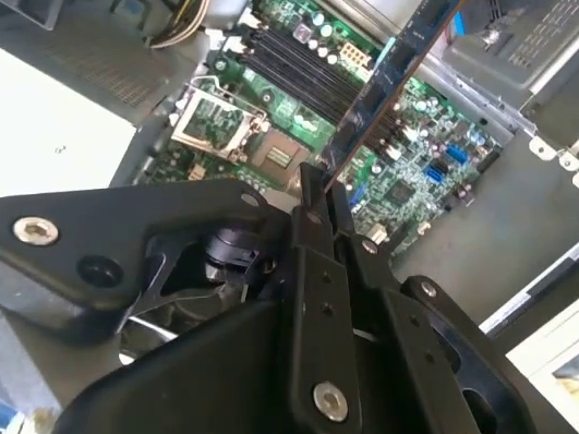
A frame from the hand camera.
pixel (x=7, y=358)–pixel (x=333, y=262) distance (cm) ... 6.3
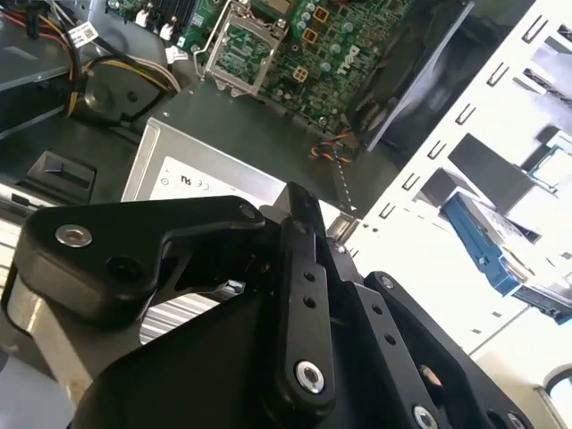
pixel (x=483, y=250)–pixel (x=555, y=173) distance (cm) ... 15.2
